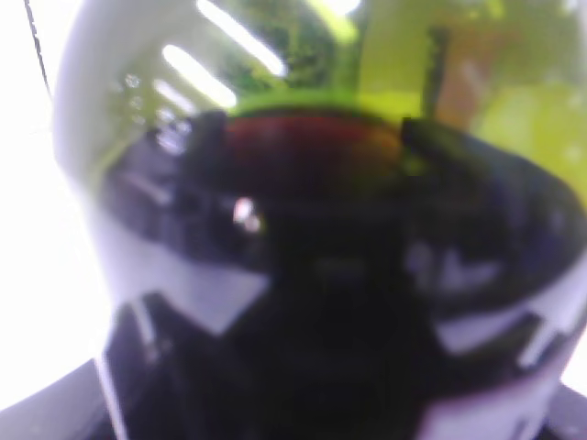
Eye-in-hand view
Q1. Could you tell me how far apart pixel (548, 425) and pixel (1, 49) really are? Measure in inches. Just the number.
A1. 15.8

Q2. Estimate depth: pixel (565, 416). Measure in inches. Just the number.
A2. 2.6

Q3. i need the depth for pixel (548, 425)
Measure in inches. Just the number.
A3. 2.6

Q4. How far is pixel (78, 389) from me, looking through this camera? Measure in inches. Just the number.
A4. 3.0

